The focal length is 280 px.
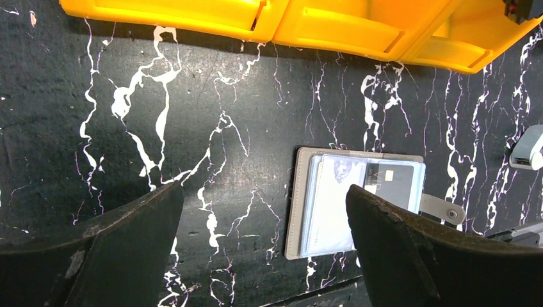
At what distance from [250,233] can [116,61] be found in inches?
6.47

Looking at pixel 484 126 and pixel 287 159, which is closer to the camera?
pixel 287 159

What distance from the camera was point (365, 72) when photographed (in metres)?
0.267

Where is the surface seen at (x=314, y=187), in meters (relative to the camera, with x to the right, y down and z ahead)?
(0.043, 0.028, 0.247)

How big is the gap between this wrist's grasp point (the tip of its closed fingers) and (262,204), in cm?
9.4

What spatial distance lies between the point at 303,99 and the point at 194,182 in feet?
0.381

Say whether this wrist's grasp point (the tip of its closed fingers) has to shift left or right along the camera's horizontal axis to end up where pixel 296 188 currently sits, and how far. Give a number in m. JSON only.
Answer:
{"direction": "right", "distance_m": 0.029}

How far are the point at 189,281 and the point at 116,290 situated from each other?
0.488 feet

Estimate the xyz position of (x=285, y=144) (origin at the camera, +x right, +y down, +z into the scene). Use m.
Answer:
(0.016, -0.010, 0.241)

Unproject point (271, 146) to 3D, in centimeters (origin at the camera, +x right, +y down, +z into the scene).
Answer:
(0.4, -0.8, 23.5)

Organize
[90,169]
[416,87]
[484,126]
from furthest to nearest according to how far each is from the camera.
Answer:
[484,126]
[416,87]
[90,169]

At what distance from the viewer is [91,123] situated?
178 millimetres

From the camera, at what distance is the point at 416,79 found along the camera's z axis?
29.8 cm

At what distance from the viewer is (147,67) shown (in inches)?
7.38

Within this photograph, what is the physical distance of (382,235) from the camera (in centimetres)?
10.3

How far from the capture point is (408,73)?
29.1cm

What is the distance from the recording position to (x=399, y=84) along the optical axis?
0.944 ft

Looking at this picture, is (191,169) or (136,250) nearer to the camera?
(136,250)

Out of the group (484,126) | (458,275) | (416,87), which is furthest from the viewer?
(484,126)

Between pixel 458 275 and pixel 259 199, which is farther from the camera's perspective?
pixel 259 199

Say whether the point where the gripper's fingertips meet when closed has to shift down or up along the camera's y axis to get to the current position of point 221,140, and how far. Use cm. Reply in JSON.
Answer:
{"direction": "up", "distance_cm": 3.0}

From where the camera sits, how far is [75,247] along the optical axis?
0.068 metres

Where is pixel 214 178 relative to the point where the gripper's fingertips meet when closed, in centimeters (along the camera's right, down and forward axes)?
(-3.9, 0.0, 6.9)

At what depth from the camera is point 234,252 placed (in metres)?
0.235

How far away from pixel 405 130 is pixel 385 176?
6.1 centimetres

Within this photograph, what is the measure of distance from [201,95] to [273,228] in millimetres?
130
